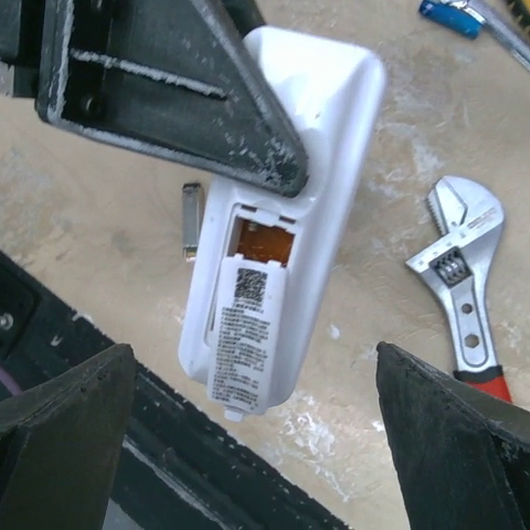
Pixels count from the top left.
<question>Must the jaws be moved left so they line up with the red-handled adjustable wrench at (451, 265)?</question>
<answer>No.</answer>
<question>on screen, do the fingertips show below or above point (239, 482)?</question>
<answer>Above.</answer>
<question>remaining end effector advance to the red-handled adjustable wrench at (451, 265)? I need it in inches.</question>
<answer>Roughly 5.0 inches.</answer>
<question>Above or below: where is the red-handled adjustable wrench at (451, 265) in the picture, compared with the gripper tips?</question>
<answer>Above.</answer>
